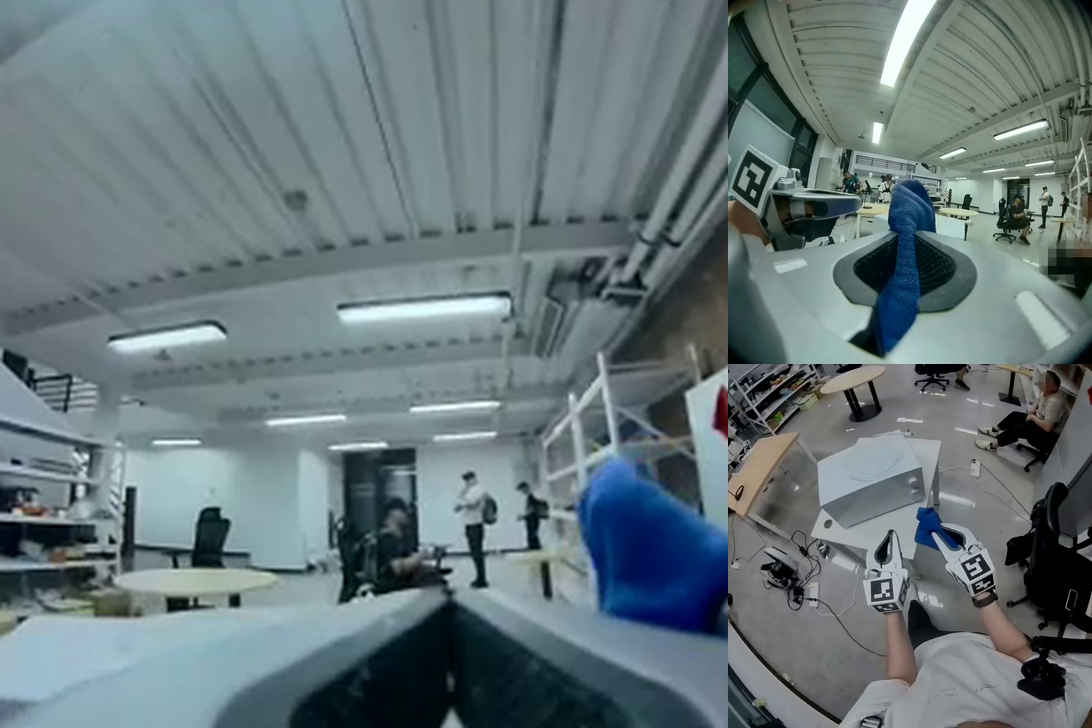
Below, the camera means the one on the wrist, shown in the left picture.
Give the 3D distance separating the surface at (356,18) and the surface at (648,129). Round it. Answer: 1.4m
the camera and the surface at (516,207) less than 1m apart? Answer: no
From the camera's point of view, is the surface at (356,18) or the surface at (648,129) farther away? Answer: the surface at (648,129)
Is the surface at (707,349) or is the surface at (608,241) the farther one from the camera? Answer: the surface at (608,241)
